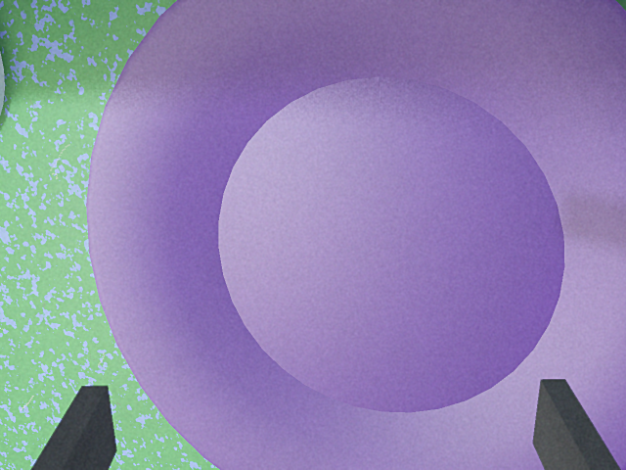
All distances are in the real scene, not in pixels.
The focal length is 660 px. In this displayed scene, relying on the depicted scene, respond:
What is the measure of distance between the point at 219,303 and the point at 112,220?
58 mm

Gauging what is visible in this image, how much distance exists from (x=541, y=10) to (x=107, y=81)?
18.1 centimetres

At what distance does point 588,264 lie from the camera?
0.247 m

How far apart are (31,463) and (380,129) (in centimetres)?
26.9

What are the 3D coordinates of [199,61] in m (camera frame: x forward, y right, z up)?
(0.260, -0.044, 0.068)

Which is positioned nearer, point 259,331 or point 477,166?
point 477,166

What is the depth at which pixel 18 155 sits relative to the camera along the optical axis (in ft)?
1.032

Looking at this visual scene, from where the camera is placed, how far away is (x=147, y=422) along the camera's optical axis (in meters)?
0.339

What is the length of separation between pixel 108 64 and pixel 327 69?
0.099 metres

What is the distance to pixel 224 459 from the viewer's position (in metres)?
0.306

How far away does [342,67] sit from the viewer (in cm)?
25.4

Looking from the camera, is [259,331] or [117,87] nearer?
[117,87]

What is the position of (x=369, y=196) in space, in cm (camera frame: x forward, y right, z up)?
(26.7, 2.3, 1.6)

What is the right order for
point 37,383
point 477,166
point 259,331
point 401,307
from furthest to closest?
point 37,383 → point 259,331 → point 401,307 → point 477,166

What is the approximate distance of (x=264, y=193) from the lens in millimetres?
280

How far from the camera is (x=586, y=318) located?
0.252 m

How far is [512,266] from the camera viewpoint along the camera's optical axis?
25.8 centimetres

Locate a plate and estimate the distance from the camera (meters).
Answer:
[406, 229], 0.266 meters
